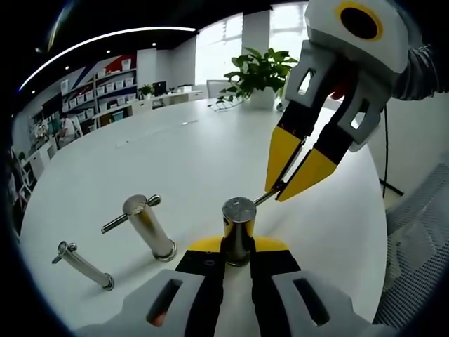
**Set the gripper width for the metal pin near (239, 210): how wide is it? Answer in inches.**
0.7 inches

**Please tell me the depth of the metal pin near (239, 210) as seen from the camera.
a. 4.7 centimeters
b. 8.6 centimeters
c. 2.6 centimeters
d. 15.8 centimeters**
b

